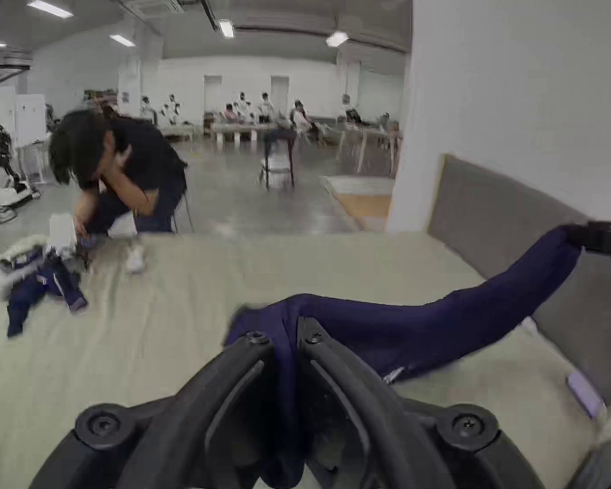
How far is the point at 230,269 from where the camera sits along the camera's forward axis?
30.07 inches

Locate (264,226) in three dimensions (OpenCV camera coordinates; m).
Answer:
(-0.359, -0.156, 2.175)

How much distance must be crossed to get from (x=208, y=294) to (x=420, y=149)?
1.26 m

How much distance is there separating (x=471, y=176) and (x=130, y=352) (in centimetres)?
120.2

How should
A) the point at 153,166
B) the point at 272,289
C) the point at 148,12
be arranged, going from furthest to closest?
1. the point at 148,12
2. the point at 153,166
3. the point at 272,289

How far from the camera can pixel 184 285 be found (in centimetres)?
66.6

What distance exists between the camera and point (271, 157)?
9.804 feet

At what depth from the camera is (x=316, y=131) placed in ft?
21.99

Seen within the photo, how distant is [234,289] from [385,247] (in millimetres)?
597

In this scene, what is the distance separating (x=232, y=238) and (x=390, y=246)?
2.020 feet

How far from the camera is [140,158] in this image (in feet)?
2.59

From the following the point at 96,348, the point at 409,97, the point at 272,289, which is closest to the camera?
the point at 96,348

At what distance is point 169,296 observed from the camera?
0.62 metres

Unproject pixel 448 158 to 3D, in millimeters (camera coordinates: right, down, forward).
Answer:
(620, -353, 943)

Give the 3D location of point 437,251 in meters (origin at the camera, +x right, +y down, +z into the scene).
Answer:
(0.551, 0.040, 0.972)

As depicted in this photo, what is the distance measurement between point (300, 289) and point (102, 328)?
1.779 feet

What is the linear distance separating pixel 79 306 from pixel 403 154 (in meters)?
1.68

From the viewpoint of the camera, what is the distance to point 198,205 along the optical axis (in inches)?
97.62

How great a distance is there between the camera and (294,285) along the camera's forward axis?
0.72 meters

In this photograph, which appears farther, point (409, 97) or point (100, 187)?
point (409, 97)

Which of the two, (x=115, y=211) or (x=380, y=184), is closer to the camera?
(x=115, y=211)

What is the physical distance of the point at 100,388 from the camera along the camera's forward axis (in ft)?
1.13

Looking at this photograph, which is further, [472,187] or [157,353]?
[472,187]
